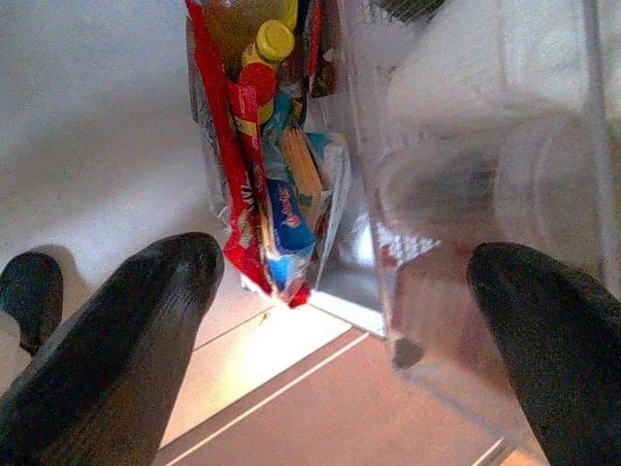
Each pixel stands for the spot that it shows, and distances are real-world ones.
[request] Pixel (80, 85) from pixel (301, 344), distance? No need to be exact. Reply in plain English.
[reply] My estimate is 54 centimeters.
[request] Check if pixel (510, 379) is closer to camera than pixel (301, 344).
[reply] Yes
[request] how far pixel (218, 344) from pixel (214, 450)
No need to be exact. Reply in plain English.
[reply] About 19 centimeters apart.
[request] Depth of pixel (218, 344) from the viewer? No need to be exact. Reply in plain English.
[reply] It's about 66 centimeters away.
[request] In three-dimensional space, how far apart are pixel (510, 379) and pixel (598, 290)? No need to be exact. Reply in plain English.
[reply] Around 3 centimeters.
